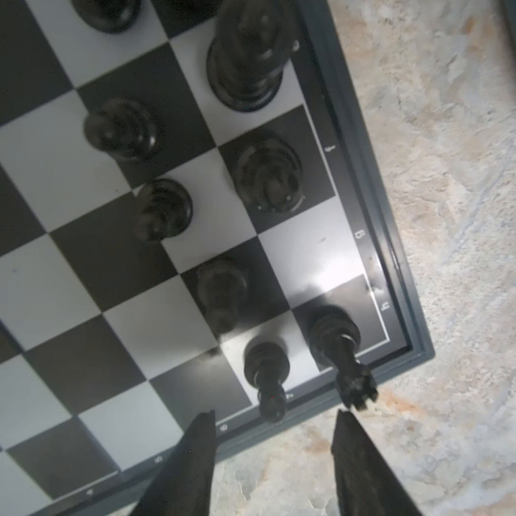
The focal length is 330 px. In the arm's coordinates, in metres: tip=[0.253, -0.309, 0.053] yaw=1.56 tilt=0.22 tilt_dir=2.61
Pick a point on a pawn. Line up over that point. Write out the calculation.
Pawn: at (266, 365)
Where the gripper would land: (266, 396)
Offset right in the picture ≈ 0.001 m
Offset up in the picture ≈ 0.006 m
Picture right, in the arm's axes = (cos(yaw), sin(yaw)) = (cos(1.56), sin(1.56)) = (0.011, 1.000)
Picture up, in the arm's axes = (-sin(yaw), cos(yaw)) = (-1.000, 0.011)
Move = offset right * picture right + offset up * picture up = 0.001 * (0.011, 1.000) + 0.006 * (-1.000, 0.011) = (-0.006, 0.001) m
New position = tip + move = (0.253, -0.309) + (-0.006, 0.001) = (0.247, -0.308) m
Distance to move = sqrt((-0.006)^2 + 0.001^2) = 0.006 m
Lined up before the move (within 0.02 m)? 0.006 < 0.02, so yes
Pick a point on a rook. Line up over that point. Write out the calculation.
Rook: at (336, 335)
Where the gripper would land: (266, 396)
Offset right in the picture ≈ 0.024 m
Offset up in the picture ≈ 0.017 m
Picture right, in the arm's axes = (cos(yaw), sin(yaw)) = (cos(1.56), sin(1.56)) = (0.011, 1.000)
Picture up, in the arm's axes = (-sin(yaw), cos(yaw)) = (-1.000, 0.011)
Move = offset right * picture right + offset up * picture up = 0.024 * (0.011, 1.000) + 0.017 * (-1.000, 0.011) = (-0.017, 0.024) m
New position = tip + move = (0.253, -0.309) + (-0.017, 0.024) = (0.236, -0.285) m
Distance to move = sqrt((-0.017)^2 + 0.024^2) = 0.029 m
Lined up before the move (within 0.02 m)? 0.029 >= 0.02, so no
